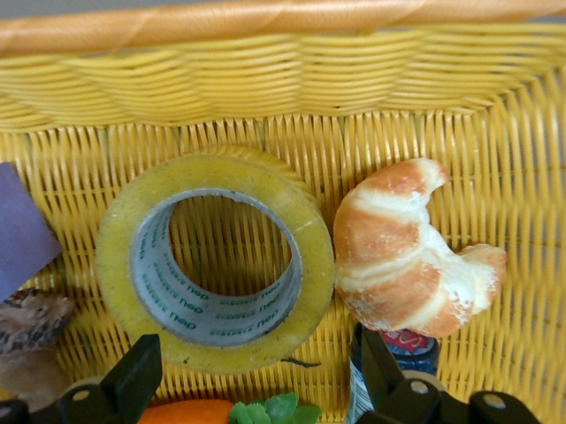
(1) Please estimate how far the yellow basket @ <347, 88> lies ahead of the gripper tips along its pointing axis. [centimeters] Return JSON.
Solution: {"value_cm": 0.5}
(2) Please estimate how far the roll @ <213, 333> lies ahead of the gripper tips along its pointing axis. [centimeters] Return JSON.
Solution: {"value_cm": 1.7}
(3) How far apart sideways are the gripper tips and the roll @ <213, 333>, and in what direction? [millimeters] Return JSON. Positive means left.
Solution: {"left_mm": 27}
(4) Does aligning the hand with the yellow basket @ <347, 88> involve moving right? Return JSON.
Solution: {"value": true}
